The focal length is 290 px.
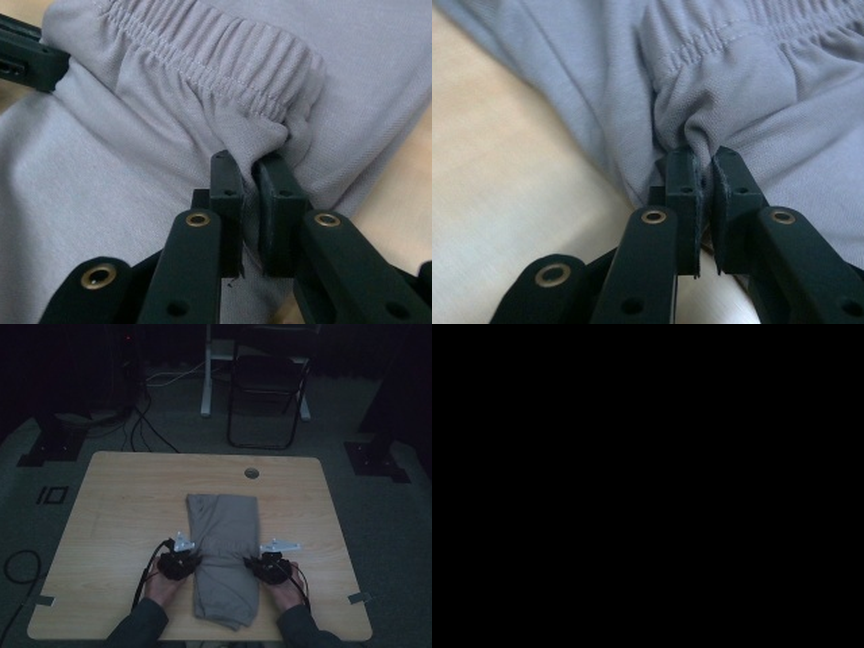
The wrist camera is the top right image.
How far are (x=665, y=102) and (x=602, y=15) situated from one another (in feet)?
0.206

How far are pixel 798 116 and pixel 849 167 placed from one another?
3.4 centimetres

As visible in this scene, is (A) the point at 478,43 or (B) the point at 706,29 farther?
(A) the point at 478,43

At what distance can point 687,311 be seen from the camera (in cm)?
8.5

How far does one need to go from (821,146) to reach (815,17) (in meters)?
0.069

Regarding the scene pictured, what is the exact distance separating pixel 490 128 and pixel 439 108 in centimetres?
2.4

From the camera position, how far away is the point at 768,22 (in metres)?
0.133

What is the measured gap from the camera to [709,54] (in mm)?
111

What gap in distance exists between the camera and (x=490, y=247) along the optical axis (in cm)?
10.3

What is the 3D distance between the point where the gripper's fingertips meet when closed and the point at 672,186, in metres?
0.034

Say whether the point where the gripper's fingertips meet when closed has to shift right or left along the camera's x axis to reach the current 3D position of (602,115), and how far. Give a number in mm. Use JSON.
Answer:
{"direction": "left", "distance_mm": 35}

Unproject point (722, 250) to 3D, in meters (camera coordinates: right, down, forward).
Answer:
(0.020, 0.024, 0.077)

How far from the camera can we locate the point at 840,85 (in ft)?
0.409

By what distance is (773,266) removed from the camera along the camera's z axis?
0.191 feet

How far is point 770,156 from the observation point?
0.102m

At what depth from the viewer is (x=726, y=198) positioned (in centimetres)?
7.5

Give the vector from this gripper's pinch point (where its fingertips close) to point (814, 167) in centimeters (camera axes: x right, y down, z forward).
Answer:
(4.7, -0.4, 0.1)

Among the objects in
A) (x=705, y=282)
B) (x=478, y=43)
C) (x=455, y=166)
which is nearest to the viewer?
(x=705, y=282)

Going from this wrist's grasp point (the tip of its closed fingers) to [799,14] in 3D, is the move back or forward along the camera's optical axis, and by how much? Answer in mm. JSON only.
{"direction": "forward", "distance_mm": 29}

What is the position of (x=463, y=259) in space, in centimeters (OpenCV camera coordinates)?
(-6.1, 3.2, 10.1)

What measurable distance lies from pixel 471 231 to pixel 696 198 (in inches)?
3.15

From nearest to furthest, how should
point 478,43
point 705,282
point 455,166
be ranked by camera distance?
point 705,282 → point 455,166 → point 478,43

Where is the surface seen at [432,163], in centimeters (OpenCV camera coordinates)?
(-8.1, 0.1, 11.6)

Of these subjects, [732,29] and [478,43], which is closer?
[732,29]

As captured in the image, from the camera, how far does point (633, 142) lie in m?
0.097

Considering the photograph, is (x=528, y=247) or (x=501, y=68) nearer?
(x=528, y=247)

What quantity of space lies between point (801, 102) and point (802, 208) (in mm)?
44
